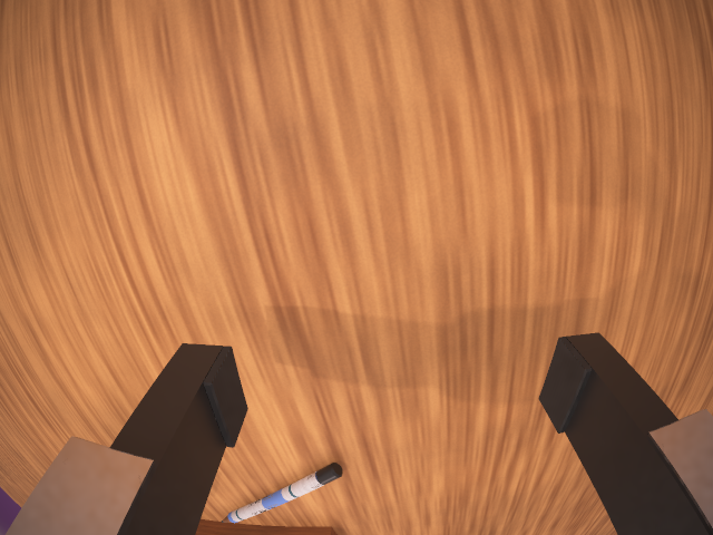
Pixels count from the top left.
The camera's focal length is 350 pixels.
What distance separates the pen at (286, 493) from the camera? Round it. About 15 centimeters
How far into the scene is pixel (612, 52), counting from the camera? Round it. About 8 centimeters
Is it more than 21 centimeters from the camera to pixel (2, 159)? No
